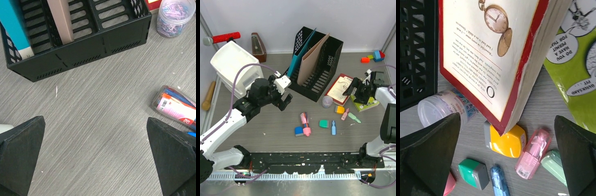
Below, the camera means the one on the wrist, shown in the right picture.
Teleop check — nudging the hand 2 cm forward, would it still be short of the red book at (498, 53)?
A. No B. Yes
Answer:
B
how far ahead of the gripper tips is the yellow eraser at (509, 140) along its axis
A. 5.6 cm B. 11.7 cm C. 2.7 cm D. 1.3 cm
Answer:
D
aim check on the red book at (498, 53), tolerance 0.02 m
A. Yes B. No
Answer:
B
